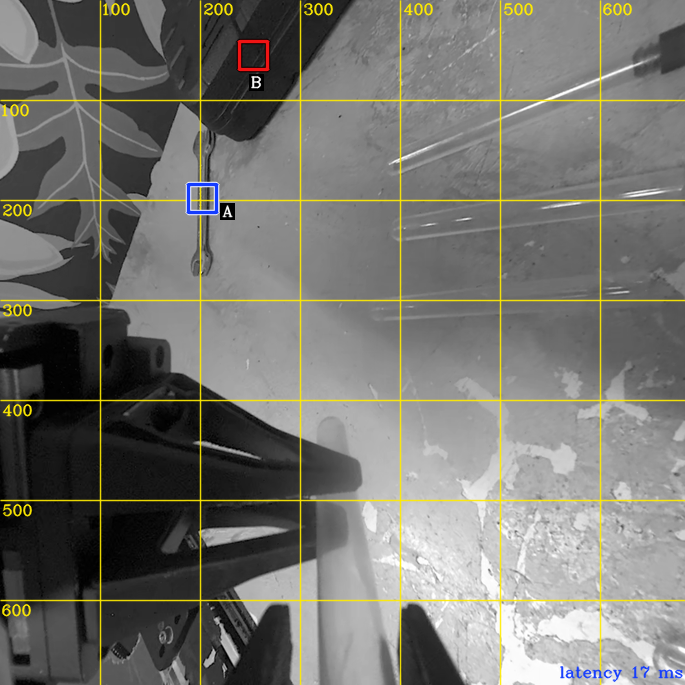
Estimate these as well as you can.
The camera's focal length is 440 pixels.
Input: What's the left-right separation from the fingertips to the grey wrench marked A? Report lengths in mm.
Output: left: 143 mm
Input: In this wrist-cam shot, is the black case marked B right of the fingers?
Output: no
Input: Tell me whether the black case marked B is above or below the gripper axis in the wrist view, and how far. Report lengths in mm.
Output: up: 149 mm
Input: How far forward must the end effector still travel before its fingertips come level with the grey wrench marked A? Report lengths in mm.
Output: 405 mm
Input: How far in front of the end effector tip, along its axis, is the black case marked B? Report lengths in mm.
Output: 345 mm
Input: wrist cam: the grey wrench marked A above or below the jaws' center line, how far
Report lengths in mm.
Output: up: 47 mm
